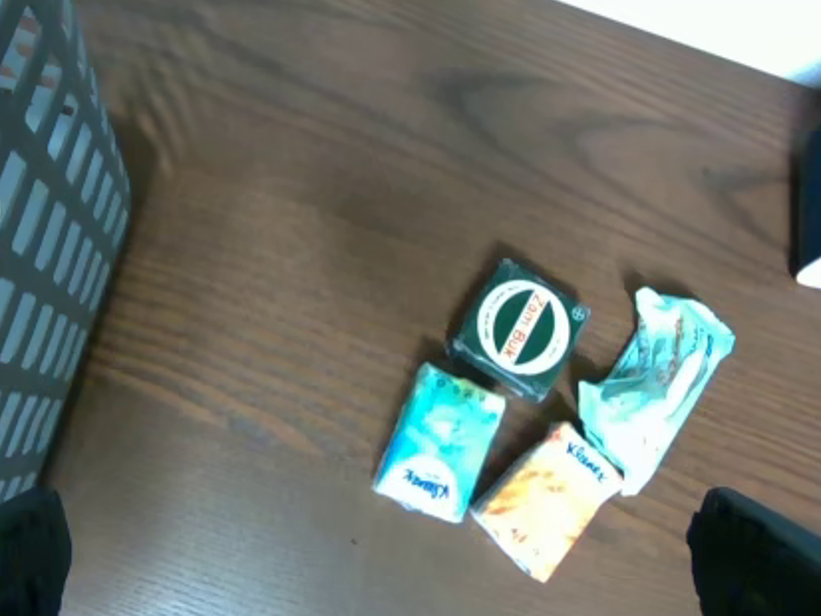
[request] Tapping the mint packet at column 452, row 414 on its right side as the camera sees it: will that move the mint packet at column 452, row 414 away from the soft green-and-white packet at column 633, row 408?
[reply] yes
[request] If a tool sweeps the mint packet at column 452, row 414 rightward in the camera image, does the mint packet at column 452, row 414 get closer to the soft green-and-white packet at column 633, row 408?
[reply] yes
